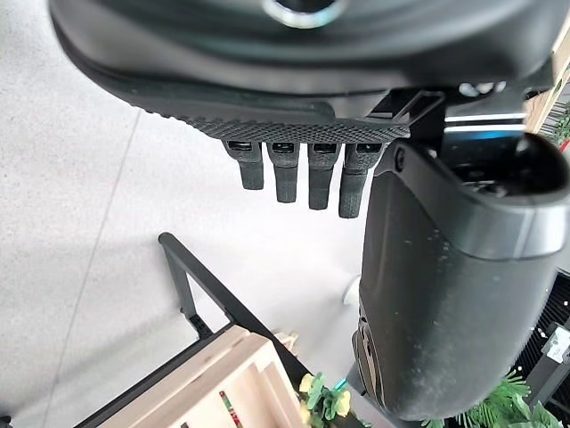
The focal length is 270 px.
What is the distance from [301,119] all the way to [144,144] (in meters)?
0.548

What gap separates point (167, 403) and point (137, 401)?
0.059 metres

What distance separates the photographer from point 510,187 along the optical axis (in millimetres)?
54

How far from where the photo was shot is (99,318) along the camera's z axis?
0.595m

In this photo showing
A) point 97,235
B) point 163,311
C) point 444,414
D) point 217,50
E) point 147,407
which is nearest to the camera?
point 217,50

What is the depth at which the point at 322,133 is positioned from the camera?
87mm

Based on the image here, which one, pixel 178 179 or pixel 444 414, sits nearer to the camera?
pixel 444 414

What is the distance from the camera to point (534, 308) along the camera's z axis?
2.10 inches

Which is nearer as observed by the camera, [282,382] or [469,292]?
[469,292]

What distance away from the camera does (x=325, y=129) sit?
84 mm

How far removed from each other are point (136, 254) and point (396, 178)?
2.155 ft

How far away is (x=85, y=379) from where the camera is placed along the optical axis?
2.083ft

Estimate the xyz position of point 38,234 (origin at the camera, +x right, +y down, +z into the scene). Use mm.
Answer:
(-439, 19, 447)

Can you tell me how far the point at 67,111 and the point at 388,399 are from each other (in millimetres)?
547

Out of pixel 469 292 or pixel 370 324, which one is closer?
pixel 469 292

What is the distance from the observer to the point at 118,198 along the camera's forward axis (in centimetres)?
51.5

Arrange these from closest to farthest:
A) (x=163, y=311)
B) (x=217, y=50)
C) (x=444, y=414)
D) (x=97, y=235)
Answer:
1. (x=217, y=50)
2. (x=444, y=414)
3. (x=97, y=235)
4. (x=163, y=311)

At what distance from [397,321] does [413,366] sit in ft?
0.036

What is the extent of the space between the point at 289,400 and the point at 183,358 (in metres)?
0.186

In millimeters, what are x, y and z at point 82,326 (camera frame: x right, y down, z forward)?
(-468, 220, 574)

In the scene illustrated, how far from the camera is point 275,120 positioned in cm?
6.2

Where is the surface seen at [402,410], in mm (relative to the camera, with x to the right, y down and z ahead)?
(28, 52, 75)

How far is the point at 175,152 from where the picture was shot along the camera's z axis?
1.820 feet
